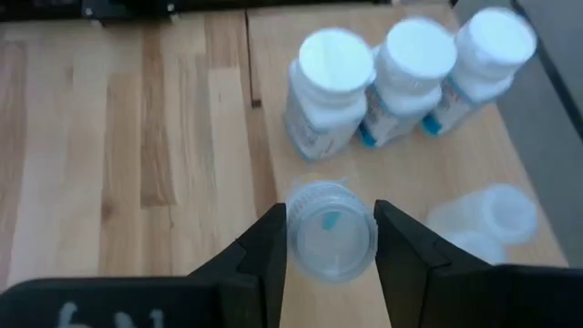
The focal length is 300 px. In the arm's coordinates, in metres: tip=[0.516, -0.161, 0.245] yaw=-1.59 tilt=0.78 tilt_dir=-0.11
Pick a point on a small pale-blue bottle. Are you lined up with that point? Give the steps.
Small pale-blue bottle: pixel (330, 230)
Going straight down, the gripper lands at: (322, 216)
Gap right in the picture ≈ 0.000 m
Gap up in the picture ≈ -0.007 m
Picture right, in the arm's axes = (cos(yaw), sin(yaw)) = (cos(-1.59), sin(-1.59)) = (-0.019, -1.000)
Picture up, in the arm's axes = (-sin(yaw), cos(yaw)) = (1.000, -0.019)
Move = gap right · picture right + gap up · picture up = 0.000 · (-0.019, -1.000) + (-0.007) · (1.000, -0.019) = (-0.007, 0.000) m
Goal = tip + move = (0.516, -0.161) + (-0.007, 0.000) = (0.509, -0.161) m
Distance to move = √((-0.007)² + 0.000²) = 0.007 m
Lined up (within 0.02 m)? 0.007 < 0.02, so yes
